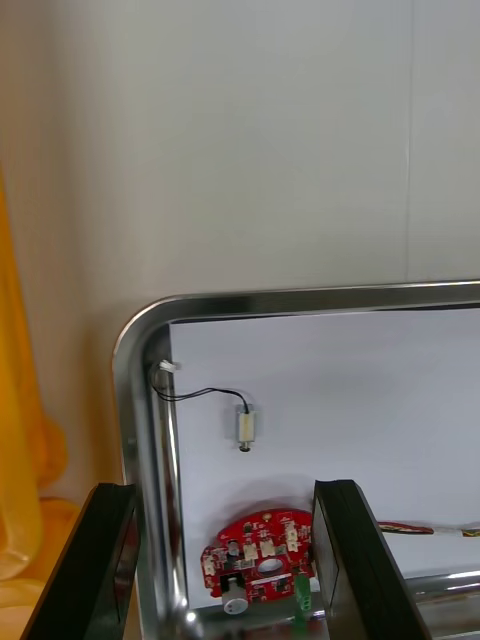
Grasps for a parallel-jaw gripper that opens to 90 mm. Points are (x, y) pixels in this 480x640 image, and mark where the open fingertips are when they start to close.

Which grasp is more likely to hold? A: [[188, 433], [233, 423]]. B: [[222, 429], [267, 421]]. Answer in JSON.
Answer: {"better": "B", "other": "finger_hits_object"}

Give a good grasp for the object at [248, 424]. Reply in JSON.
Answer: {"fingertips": [[218, 423], [268, 420]]}

